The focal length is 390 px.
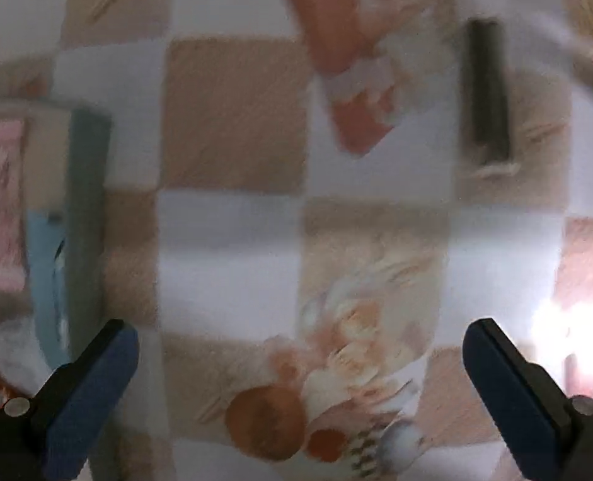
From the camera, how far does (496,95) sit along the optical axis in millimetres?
183

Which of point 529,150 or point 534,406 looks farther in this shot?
point 529,150

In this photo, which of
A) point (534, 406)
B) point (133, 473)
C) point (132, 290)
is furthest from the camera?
point (133, 473)

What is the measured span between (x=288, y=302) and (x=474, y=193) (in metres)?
0.117

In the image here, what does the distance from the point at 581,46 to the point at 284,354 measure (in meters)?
0.268

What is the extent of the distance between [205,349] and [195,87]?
0.144m

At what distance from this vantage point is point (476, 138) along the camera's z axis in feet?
0.619

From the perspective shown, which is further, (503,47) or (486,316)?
(486,316)

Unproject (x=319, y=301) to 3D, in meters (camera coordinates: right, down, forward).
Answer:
(0.012, 0.033, 0.206)

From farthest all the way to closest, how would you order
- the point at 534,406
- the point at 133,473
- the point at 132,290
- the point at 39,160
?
1. the point at 133,473
2. the point at 132,290
3. the point at 39,160
4. the point at 534,406

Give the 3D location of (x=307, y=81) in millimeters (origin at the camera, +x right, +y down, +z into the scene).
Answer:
(5, -80, 184)

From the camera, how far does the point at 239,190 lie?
0.639 ft

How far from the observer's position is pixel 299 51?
0.181m

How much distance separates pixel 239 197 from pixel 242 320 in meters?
0.067

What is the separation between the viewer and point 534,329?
0.210 meters

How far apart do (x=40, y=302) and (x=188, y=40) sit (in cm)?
16.5

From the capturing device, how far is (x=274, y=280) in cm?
20.4

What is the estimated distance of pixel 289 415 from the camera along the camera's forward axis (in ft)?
0.722

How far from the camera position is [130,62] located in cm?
18.1

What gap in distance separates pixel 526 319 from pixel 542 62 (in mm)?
158

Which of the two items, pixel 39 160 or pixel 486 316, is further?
pixel 486 316

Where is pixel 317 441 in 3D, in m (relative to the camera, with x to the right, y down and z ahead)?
(0.013, 0.129, 0.224)

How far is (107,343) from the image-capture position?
0.091 m
